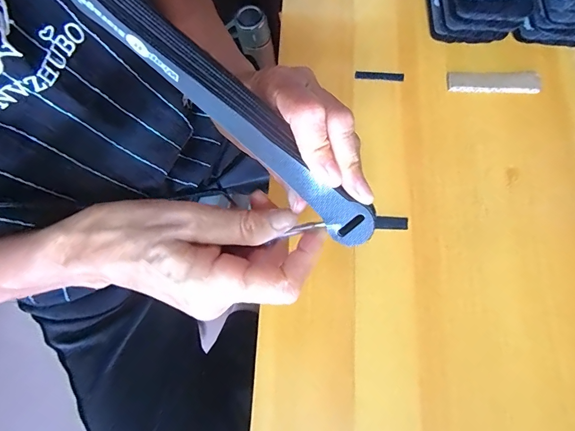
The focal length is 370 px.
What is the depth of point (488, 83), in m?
0.35
